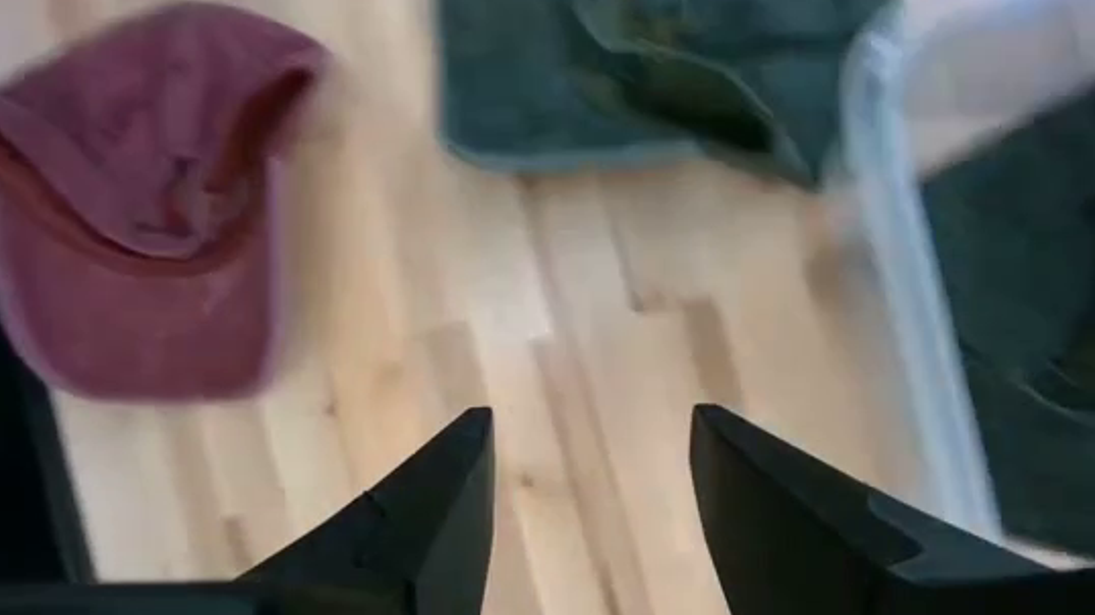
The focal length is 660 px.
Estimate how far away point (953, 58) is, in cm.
31.7
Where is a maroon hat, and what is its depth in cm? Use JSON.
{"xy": [119, 149], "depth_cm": 37.9}
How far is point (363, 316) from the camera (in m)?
0.375
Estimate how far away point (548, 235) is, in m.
0.355
